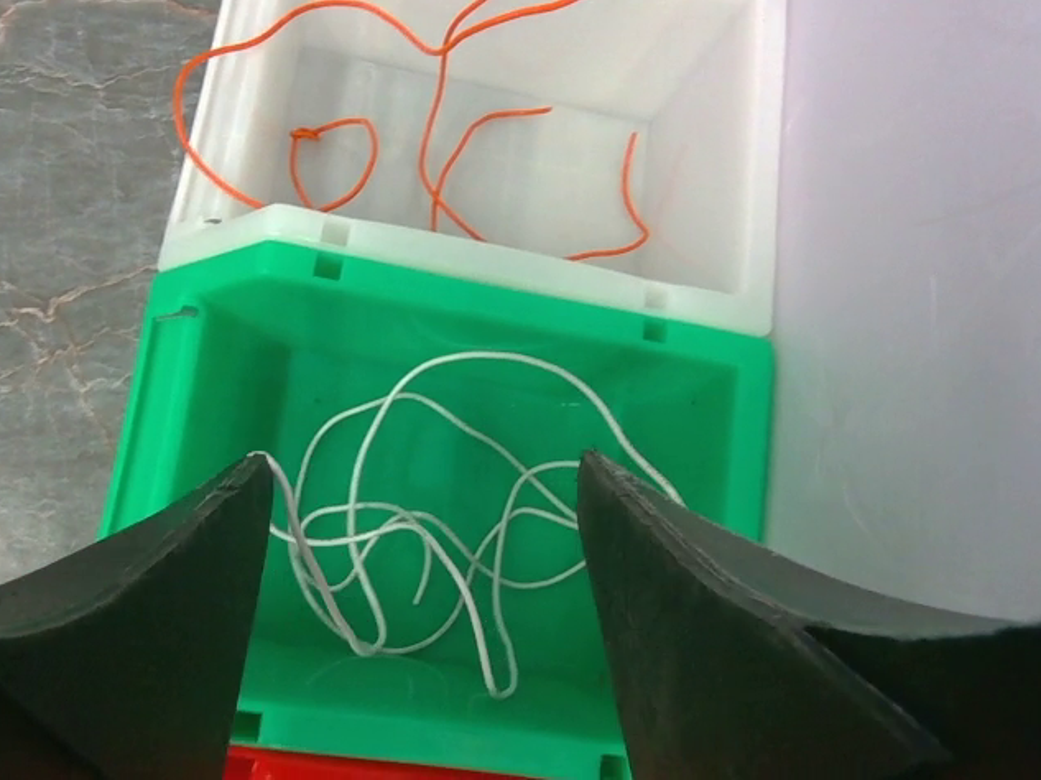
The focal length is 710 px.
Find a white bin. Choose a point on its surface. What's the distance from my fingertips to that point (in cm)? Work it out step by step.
Where the fingertips would meet: pixel (422, 469), depth ≈ 14.9 cm
White bin: pixel (652, 65), depth ≈ 26.8 cm
Ahead = object depth − fingertip depth = 26.8 − 14.9 = 11.9 cm
Right of the fingertips ≈ 8.6 cm
Down from the fingertips ≈ -13.9 cm
Straight-line distance = √(ahead² + right² + down²) = √(11.9² + 8.6² + (-13.9)²) = 20.2 cm
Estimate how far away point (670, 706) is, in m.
0.093
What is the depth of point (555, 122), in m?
0.288
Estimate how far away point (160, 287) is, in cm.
21.8
